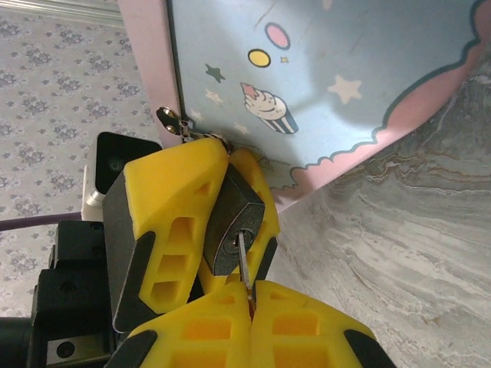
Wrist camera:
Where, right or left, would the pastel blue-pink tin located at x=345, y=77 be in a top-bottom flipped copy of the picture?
right
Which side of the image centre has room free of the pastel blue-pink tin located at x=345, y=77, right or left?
left
